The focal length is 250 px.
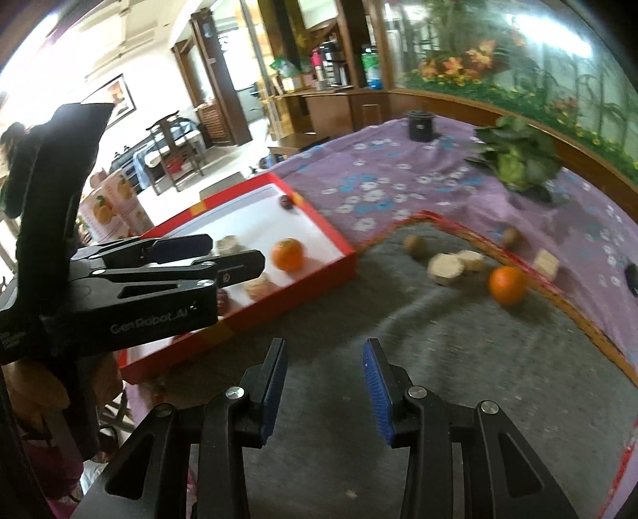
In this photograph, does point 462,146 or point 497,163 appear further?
point 462,146

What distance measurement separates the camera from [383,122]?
1.28 metres

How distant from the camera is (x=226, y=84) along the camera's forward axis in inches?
97.18

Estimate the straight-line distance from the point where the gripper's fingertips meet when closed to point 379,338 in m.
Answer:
0.07

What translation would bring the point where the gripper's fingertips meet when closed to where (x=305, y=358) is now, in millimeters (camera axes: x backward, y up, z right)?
(-58, -22, -14)

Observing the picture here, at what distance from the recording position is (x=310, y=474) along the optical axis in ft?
0.43

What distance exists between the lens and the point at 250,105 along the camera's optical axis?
351.6cm

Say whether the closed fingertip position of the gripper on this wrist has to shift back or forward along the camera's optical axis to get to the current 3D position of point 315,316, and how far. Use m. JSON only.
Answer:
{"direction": "forward", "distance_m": 0.082}

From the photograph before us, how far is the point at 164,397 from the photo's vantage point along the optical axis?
177 millimetres

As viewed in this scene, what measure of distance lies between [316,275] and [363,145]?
0.39 metres

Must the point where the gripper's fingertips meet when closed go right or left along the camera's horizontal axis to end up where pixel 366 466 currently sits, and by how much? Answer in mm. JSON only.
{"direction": "right", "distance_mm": 29}

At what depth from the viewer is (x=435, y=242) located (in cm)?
23.4

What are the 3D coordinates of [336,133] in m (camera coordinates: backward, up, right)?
(-1.486, 1.049, 0.105)

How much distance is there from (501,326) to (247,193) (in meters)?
0.40

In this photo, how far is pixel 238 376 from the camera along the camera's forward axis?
0.611 feet

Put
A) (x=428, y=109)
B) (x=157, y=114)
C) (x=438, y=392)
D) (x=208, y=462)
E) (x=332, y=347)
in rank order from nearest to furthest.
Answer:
(x=208, y=462) < (x=438, y=392) < (x=332, y=347) < (x=428, y=109) < (x=157, y=114)

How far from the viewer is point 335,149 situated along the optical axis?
0.45 m

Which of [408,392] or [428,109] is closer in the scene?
[408,392]

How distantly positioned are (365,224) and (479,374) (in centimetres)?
20.7

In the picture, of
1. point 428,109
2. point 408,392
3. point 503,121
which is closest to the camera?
point 408,392

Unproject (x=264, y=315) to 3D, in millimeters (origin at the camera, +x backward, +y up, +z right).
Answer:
(-206, -27, -49)

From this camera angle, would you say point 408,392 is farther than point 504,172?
No

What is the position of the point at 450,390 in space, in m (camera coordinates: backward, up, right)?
(-0.150, -0.078, 0.094)

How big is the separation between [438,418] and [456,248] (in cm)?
20.9

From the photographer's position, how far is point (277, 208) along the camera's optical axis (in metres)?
0.34

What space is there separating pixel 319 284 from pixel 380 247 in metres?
0.08

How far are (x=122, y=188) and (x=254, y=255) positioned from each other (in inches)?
25.57
